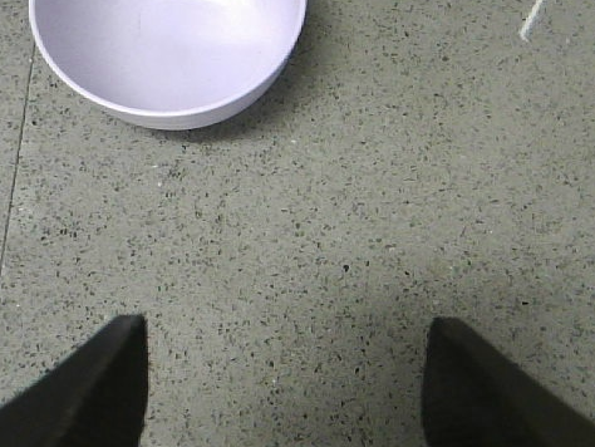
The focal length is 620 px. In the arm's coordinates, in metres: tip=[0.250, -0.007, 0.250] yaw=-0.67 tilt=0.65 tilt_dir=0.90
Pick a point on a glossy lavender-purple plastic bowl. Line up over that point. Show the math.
Glossy lavender-purple plastic bowl: pixel (168, 19)
Going straight down, the gripper lands at: (281, 376)
Offset right in the image ~ -0.067 m
Offset up in the image ~ 0.194 m
Image right, in the arm's axes = (cos(yaw), sin(yaw)) = (cos(-0.67), sin(-0.67)) = (0.784, -0.621)
Image up, in the arm's axes = (-sin(yaw), cos(yaw)) = (0.621, 0.784)
Move = offset right * image right + offset up * image up = -0.067 * (0.784, -0.621) + 0.194 * (0.621, 0.784) = (0.068, 0.194) m
New position = tip + move = (0.250, -0.007) + (0.068, 0.194) = (0.318, 0.187) m
Length of the move = sqrt(0.068**2 + 0.194**2) = 0.206 m
Lined up to begin with (within 0.02 m)? 0.206 >= 0.02, so no
